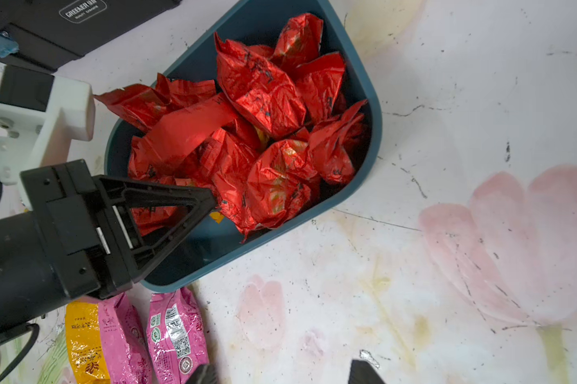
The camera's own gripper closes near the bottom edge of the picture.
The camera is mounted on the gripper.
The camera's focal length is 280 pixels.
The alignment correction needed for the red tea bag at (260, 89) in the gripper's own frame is 2 centimeters left and 8 centimeters up.
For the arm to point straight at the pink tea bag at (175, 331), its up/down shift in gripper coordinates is 13 centimeters down.
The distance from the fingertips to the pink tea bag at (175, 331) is 22 centimeters.
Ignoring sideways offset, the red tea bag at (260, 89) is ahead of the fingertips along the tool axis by 16 centimeters.
